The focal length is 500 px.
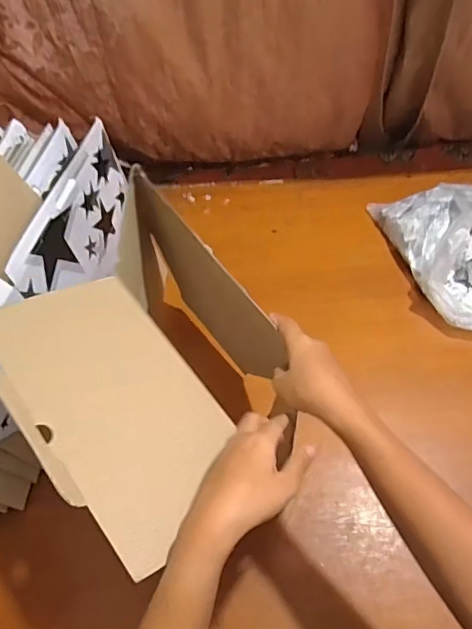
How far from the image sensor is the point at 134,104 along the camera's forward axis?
0.865m

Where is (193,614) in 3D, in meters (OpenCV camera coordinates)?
(-0.027, 0.192, 0.294)

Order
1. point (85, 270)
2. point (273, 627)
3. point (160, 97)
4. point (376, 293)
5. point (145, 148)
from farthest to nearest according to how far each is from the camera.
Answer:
point (145, 148) → point (160, 97) → point (376, 293) → point (85, 270) → point (273, 627)

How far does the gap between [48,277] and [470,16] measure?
639mm

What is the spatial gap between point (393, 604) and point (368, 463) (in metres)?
0.262

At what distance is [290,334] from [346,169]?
0.626 meters

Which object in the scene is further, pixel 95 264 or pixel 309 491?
pixel 95 264

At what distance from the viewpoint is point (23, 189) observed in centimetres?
61.5

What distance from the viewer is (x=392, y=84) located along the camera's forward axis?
0.819 m

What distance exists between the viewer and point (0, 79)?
80.4cm

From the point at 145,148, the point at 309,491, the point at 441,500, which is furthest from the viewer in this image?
the point at 145,148

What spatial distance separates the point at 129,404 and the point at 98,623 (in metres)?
0.275

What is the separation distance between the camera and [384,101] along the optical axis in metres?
0.847

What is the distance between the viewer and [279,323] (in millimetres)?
473

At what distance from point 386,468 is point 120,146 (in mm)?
814

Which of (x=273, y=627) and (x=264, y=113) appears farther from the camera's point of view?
(x=264, y=113)

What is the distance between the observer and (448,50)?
0.765m

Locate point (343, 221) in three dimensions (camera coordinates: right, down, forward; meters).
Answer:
(0.178, -0.146, 0.843)

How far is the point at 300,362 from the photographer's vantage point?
0.426 meters

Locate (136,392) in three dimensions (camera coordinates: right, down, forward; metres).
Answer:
(-0.089, 0.073, 0.448)

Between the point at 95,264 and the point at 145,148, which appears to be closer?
the point at 95,264

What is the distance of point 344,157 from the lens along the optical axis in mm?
1008

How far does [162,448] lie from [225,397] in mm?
259
